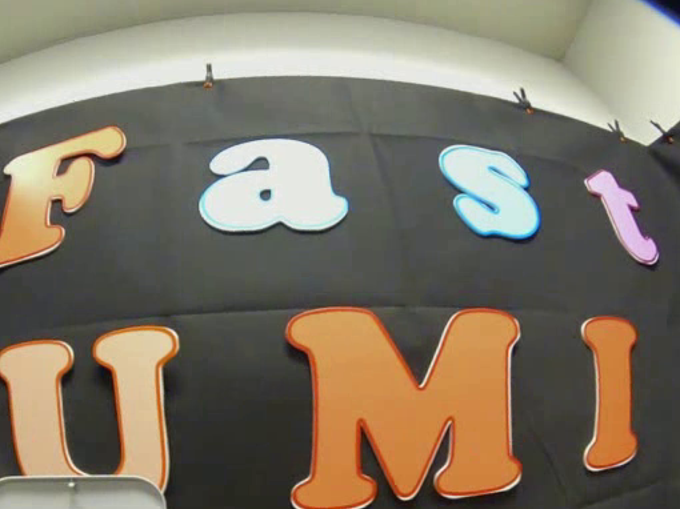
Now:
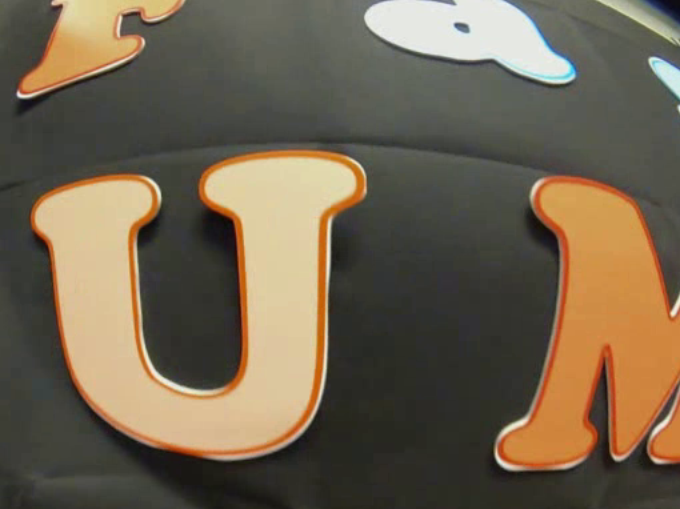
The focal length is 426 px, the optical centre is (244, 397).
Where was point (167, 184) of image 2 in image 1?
[76, 346]
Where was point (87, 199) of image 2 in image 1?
[31, 355]
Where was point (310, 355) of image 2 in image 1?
[158, 452]
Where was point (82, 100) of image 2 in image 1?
[26, 275]
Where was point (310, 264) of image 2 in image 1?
[152, 396]
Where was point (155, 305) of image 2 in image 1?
[72, 425]
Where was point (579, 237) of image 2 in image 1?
[323, 351]
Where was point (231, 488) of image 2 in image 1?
out of view
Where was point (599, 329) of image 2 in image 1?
[351, 410]
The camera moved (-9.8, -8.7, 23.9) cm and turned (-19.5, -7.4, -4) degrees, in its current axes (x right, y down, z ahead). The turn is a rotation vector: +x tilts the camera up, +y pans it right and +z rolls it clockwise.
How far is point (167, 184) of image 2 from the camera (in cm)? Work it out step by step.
In image 1: (76, 346)
Lens distortion: too large to triangulate
Depth by eye ≈ 35.6 cm
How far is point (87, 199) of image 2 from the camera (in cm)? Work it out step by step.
In image 1: (31, 355)
Lens distortion: too large to triangulate
Depth by eye ≈ 37.4 cm
